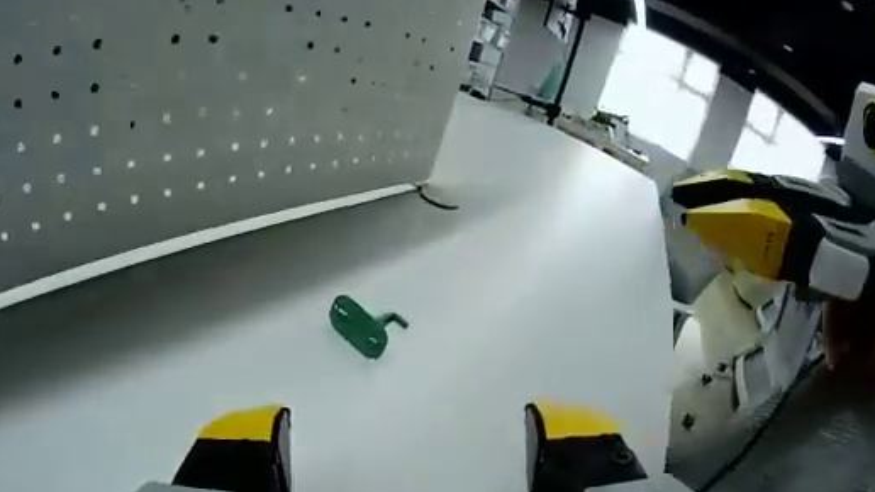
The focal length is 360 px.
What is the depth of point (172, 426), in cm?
12.8
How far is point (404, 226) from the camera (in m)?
0.357
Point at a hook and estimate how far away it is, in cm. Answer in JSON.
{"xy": [363, 324], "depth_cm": 20.4}
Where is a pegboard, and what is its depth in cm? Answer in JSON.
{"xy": [165, 77], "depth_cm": 16.4}
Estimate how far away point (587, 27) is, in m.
4.160
